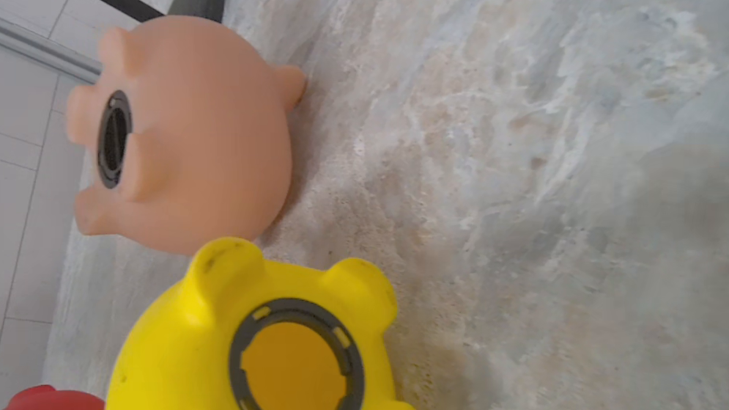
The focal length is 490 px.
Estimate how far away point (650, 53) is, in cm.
15.4
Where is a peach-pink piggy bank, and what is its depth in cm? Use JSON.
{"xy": [176, 124], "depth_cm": 22.3}
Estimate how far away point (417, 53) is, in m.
0.235
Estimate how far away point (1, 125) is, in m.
0.758
